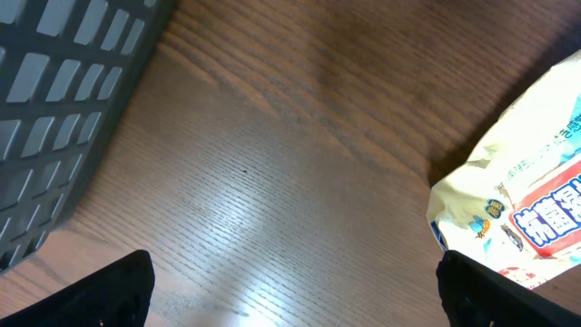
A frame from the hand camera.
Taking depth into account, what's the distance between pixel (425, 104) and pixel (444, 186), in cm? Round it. approx 7 centimeters
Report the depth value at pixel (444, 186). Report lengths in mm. The camera is 227 millimeters from pixel (444, 186).
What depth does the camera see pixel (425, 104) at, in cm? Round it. 24 centimeters.
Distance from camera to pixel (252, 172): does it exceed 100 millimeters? Yes
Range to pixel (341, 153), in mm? About 255 millimeters from the camera.
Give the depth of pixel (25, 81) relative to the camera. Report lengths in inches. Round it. Maybe 5 inches.
